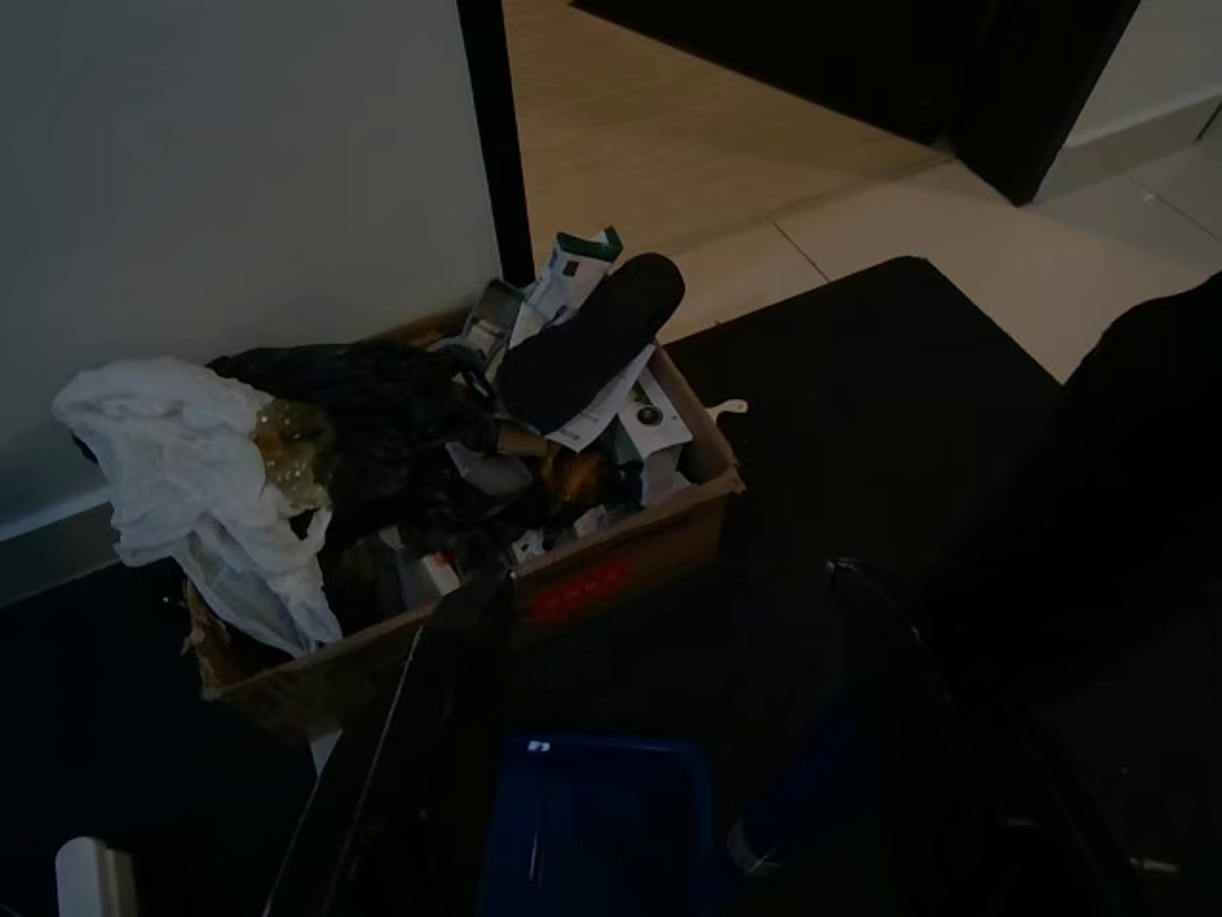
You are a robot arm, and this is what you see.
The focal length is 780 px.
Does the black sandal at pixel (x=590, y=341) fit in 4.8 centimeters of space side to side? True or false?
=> false
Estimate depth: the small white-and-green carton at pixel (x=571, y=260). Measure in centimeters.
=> about 69.6 centimeters
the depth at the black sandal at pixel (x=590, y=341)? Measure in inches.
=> about 27.8 inches
